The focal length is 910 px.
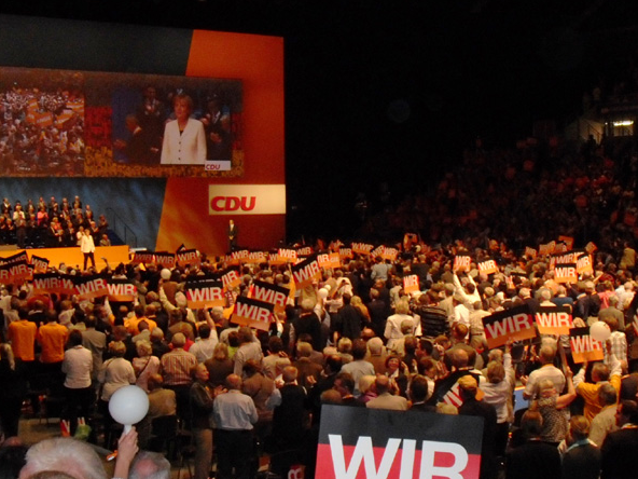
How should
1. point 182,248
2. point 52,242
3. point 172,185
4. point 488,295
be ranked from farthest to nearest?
point 172,185 → point 52,242 → point 182,248 → point 488,295

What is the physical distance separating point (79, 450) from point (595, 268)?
52.5 feet

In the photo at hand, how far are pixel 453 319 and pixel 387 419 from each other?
322 inches

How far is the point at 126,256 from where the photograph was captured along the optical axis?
26.6 m

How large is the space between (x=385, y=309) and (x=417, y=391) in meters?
6.81

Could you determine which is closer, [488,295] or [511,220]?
[488,295]

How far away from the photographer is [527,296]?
41.3 feet

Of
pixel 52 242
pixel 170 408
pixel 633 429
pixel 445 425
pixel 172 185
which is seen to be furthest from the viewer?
pixel 172 185

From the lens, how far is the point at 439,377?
8711mm

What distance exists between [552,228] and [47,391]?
18.0 metres

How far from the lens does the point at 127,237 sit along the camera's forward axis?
29325 millimetres

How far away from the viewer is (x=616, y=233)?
77.9 ft

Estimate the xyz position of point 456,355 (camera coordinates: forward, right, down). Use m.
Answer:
(8.06, 1.22, 1.03)

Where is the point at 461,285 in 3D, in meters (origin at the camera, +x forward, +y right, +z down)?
(14.47, 2.27, 0.73)

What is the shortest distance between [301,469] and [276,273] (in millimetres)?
8799

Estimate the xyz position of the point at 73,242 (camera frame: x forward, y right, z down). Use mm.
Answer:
(25820, -6923, 77)

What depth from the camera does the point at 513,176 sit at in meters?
29.3

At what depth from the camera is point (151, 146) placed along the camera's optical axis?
27608 mm

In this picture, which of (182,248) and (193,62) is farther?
(193,62)

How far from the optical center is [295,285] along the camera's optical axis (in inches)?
576

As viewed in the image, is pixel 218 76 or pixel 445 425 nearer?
pixel 445 425

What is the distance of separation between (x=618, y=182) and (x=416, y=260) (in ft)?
32.6

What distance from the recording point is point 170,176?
28252 millimetres
